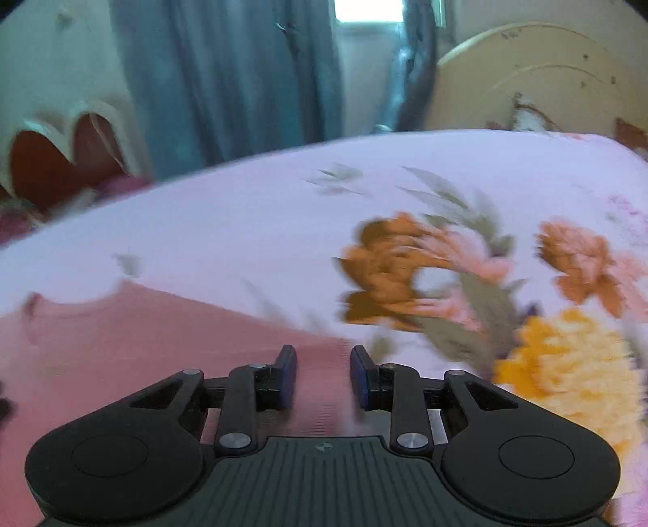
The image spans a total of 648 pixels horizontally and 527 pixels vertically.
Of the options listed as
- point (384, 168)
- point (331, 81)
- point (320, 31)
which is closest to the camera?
point (384, 168)

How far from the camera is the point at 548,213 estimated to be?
239mm

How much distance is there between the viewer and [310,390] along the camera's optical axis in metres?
0.14

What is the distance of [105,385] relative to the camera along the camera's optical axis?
0.16 m

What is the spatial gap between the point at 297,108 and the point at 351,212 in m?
0.95

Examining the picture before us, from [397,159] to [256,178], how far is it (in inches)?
6.71

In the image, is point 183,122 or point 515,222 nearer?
point 515,222

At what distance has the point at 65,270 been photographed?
10.98 inches

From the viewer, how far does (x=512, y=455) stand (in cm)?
4.5

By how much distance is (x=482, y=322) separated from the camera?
17.5 centimetres

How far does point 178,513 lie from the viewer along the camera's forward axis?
0.03 meters

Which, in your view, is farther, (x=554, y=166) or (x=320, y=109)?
(x=320, y=109)

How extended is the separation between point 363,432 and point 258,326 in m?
0.10

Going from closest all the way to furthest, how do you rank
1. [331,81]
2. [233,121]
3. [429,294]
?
[429,294] < [331,81] < [233,121]

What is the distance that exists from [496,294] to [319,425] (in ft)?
0.49

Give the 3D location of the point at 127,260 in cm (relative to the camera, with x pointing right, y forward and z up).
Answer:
(-20.7, 26.9, 2.0)

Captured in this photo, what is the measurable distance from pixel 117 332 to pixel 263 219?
16.8 cm

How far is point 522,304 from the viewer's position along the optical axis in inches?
6.97

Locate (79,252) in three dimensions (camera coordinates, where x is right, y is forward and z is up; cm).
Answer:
(-32.8, 30.4, 3.5)

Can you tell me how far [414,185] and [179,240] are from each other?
0.803 feet

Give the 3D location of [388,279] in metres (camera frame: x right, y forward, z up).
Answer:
(0.046, 0.213, 0.000)

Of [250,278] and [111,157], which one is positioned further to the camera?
[111,157]

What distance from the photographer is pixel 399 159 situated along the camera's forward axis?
33.0cm
